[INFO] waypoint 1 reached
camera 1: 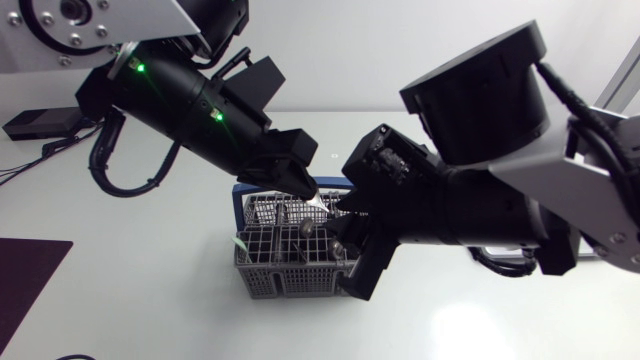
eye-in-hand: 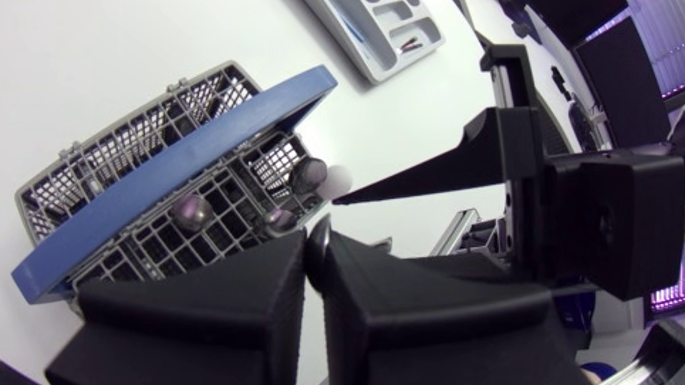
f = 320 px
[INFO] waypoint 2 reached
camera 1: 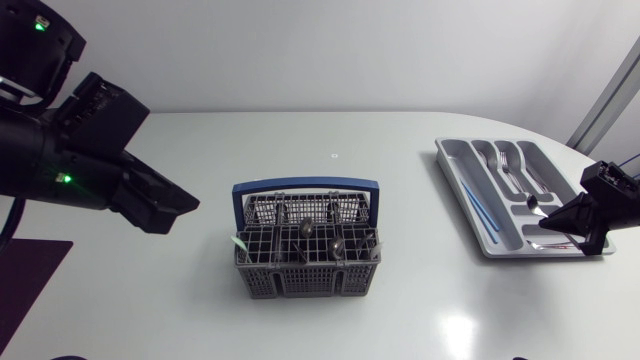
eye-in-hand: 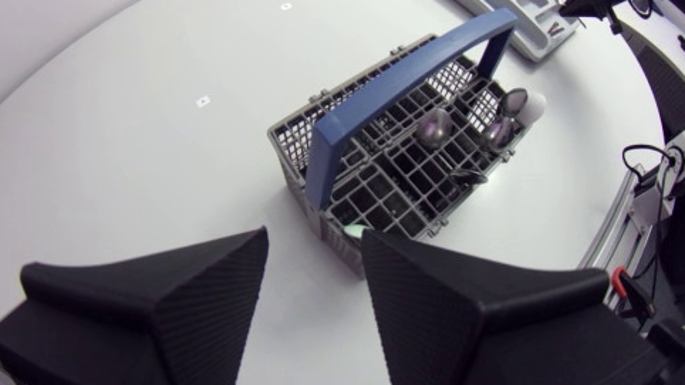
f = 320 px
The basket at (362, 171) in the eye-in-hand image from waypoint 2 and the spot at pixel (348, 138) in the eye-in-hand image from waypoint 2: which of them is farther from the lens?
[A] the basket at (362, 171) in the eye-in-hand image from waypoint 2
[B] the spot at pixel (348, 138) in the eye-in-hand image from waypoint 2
A

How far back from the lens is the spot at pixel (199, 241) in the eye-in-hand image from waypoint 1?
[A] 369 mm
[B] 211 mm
B

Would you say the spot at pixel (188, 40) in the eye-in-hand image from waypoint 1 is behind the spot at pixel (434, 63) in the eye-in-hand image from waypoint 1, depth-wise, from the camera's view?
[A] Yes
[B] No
B

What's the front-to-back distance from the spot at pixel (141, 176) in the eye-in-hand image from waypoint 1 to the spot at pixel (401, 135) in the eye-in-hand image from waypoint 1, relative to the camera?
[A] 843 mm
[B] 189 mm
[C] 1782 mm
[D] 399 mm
D

